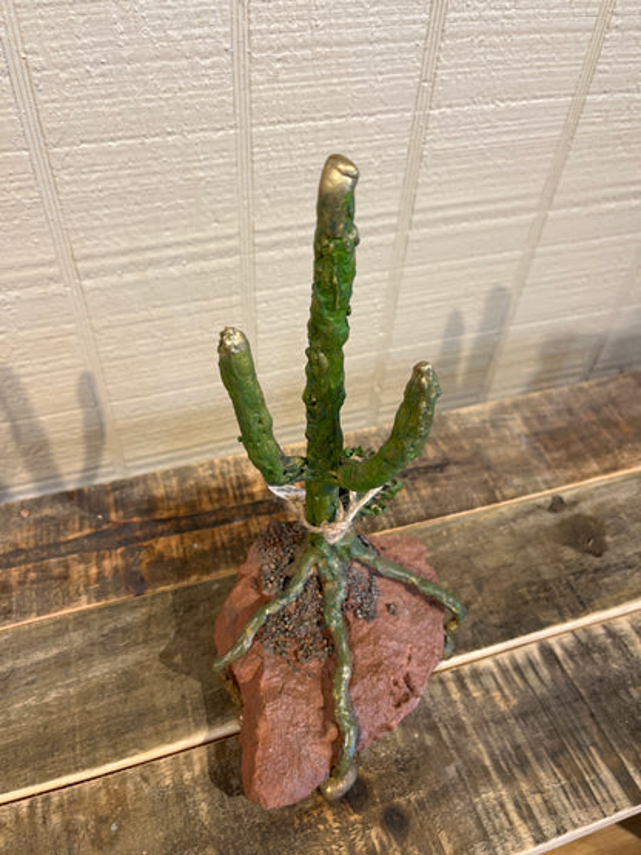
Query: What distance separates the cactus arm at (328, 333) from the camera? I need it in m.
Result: Estimated at 0.40 metres.
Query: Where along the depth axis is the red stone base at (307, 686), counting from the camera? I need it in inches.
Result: I'd say 19 inches.
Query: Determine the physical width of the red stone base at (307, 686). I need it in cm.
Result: I'd say 11 centimetres.
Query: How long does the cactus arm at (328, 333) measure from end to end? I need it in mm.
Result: I'd say 162 millimetres.
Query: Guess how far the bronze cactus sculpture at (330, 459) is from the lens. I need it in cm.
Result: Its depth is about 46 centimetres.
